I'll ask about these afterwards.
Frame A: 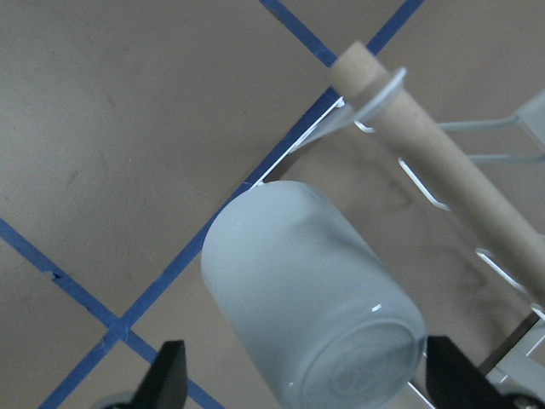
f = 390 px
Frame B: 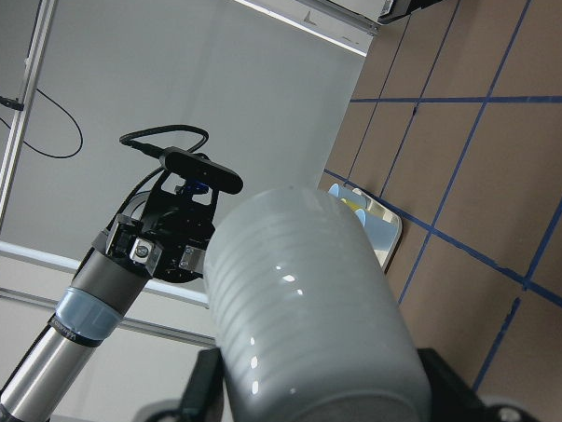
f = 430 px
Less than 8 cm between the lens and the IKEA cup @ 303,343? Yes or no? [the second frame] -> no
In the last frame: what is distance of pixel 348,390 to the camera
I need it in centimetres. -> 11.9 cm
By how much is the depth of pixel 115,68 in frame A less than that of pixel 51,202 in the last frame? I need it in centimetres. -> 181.2 cm
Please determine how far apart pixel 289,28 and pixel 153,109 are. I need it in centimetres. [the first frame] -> 10.8 cm
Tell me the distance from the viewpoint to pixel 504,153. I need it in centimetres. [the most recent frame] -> 64.2 cm
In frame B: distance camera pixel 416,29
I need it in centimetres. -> 107.9 cm
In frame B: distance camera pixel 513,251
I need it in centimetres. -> 56.9 cm
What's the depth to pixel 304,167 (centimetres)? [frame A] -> 27.6 cm
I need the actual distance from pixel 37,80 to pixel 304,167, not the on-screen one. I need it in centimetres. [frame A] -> 18.8 cm
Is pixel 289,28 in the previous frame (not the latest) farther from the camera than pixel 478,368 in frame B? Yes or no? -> no
